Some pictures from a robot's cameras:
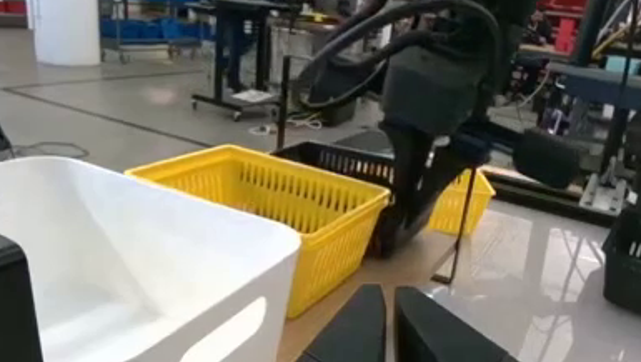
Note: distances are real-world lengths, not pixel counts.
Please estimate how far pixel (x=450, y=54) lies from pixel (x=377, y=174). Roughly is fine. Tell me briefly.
roughly 20 centimetres

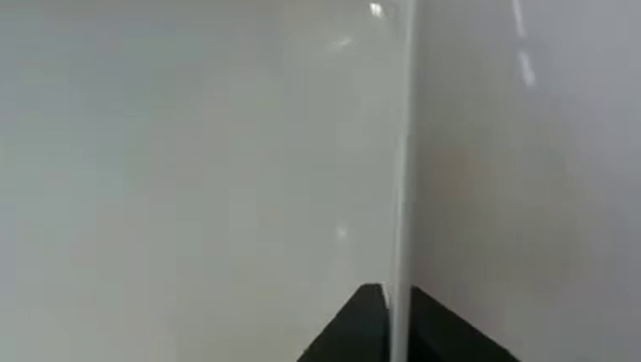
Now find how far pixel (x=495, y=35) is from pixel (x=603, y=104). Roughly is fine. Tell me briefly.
The distance is about 6 centimetres.

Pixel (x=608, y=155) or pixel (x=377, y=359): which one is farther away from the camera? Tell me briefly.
It's pixel (x=608, y=155).

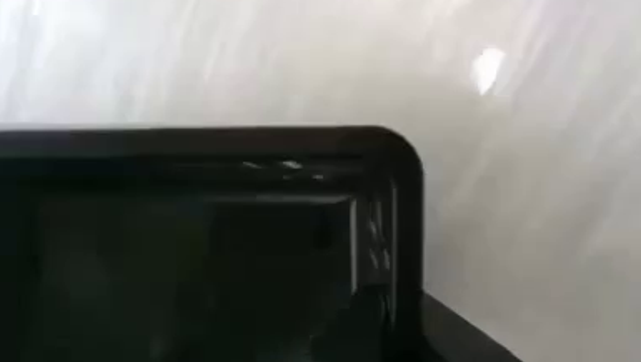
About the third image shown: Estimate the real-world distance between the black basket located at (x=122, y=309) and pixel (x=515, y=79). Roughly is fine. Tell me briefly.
My estimate is 11 centimetres.

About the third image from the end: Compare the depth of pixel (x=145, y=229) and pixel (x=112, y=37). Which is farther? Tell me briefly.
Pixel (x=112, y=37) is the farther one.

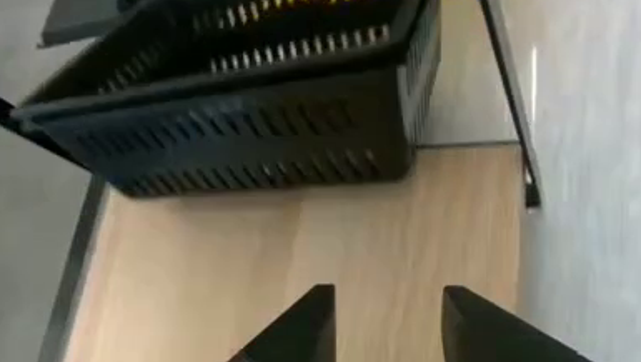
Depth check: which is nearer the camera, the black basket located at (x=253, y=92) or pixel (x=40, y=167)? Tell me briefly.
I'd say the black basket located at (x=253, y=92).

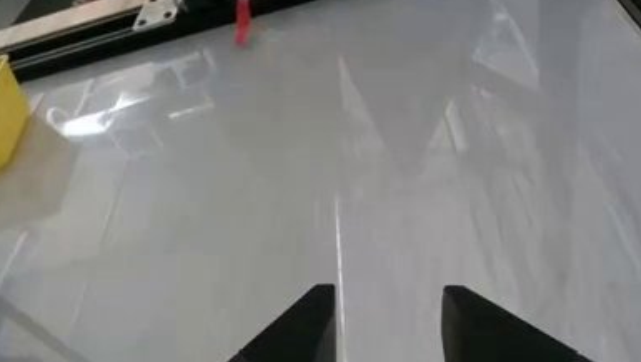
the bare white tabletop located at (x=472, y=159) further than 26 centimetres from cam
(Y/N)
Y

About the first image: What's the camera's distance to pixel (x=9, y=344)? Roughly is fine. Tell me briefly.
17 centimetres, roughly.

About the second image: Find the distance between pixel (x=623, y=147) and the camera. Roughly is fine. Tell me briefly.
26 centimetres.

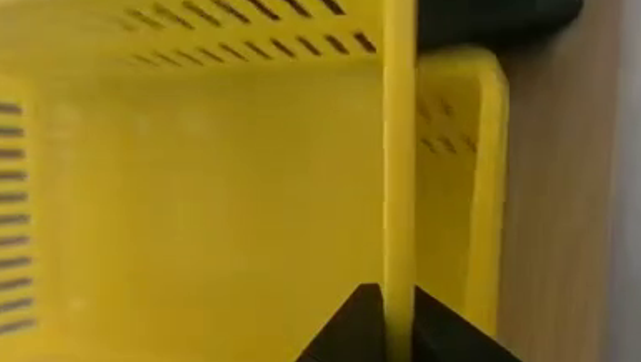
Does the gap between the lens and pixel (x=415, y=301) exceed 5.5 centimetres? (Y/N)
Y

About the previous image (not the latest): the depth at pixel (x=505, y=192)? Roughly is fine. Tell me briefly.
About 32 centimetres from the camera.

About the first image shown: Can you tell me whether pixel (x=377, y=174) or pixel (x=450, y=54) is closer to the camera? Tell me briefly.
Pixel (x=450, y=54), by the look of it.

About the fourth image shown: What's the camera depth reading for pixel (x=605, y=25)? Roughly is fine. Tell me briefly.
24 centimetres.

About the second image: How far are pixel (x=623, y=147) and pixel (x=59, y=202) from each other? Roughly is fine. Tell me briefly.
approx 26 centimetres

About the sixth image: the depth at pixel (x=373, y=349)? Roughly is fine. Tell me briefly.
About 7 centimetres.

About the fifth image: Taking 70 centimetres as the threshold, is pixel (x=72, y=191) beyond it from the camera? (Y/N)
N

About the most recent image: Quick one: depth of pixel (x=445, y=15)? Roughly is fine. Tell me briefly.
Maybe 20 centimetres.

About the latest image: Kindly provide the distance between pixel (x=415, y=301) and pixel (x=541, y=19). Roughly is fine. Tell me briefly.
Roughly 13 centimetres.

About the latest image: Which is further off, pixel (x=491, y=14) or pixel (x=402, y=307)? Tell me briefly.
Looks like pixel (x=491, y=14).

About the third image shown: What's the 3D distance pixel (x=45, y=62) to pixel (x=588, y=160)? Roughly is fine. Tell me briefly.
Roughly 14 centimetres in a straight line.

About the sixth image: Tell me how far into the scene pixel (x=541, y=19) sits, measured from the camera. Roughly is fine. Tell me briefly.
Somewhere near 18 centimetres.

